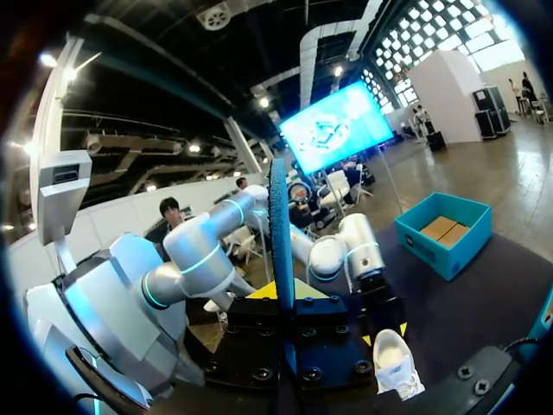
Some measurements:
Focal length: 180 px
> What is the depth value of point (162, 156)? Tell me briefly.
Estimated at 4.19 m.
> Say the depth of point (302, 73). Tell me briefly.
Depth: 4.53 m.
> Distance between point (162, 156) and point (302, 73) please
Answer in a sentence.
It's about 4.99 m.
